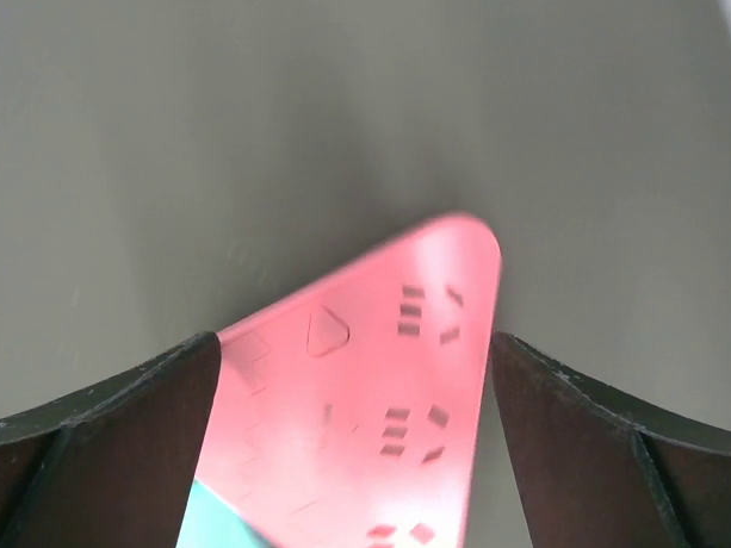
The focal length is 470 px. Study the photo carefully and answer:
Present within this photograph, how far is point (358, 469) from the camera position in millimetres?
166

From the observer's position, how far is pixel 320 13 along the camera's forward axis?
0.191 m

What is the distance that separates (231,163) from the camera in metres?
0.197

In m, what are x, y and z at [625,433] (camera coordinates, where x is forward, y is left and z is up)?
(0.075, -0.042, -0.026)

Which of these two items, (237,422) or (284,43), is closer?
(237,422)

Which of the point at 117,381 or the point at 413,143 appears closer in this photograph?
the point at 117,381

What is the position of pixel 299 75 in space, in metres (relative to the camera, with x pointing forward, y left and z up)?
(0.193, 0.027, 0.082)

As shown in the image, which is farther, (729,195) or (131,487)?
(729,195)

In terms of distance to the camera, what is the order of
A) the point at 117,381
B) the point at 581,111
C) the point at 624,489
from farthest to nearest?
the point at 581,111
the point at 117,381
the point at 624,489

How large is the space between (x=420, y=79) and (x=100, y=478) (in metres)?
0.171

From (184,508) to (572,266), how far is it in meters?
0.157

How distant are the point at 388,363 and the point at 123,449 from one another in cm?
9.0

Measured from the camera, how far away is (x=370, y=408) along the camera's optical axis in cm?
16.2

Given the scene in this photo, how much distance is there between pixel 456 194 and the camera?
18.8 centimetres

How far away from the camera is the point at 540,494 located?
0.107 metres

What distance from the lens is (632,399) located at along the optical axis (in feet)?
0.303

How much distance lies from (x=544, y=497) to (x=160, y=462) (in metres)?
0.088

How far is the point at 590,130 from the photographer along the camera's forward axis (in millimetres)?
182

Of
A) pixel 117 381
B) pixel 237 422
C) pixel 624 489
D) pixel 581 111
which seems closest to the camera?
pixel 624 489

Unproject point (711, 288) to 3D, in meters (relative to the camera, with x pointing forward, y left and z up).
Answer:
(0.178, -0.134, -0.006)

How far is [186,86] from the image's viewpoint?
0.198 meters

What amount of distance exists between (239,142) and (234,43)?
0.041 m

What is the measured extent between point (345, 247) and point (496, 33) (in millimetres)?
104
